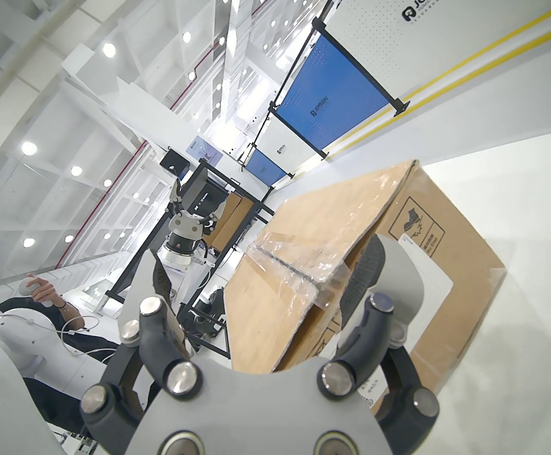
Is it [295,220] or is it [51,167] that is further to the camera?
[51,167]

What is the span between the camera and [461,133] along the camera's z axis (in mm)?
1145

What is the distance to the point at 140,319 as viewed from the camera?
0.076 m

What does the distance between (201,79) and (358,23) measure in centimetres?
438.5

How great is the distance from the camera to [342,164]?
95.07 inches

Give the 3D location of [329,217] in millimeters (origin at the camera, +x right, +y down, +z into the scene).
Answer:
(63, -11, 220)

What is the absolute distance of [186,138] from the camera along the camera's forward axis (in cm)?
381.8

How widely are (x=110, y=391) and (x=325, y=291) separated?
0.131m

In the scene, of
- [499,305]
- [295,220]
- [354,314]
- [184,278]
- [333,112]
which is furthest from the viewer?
[333,112]

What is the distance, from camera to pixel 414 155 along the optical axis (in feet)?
4.624

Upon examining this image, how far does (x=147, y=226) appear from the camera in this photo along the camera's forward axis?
5.495 metres

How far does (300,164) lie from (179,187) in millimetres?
3642

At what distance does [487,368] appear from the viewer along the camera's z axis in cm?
17.3

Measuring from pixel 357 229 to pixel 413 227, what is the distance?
42 millimetres

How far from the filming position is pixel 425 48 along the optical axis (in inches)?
57.47

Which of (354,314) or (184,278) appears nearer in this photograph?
(354,314)

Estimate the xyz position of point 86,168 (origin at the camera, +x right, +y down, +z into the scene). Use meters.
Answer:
(-3.595, -1.190, 3.943)

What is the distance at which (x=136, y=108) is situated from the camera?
3.510 meters

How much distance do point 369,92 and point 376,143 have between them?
555mm

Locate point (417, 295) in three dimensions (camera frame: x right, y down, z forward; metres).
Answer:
(0.056, 0.025, 0.078)

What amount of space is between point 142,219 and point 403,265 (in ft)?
20.821

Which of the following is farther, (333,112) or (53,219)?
(53,219)

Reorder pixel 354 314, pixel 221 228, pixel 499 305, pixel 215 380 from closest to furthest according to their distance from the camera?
pixel 215 380
pixel 354 314
pixel 499 305
pixel 221 228
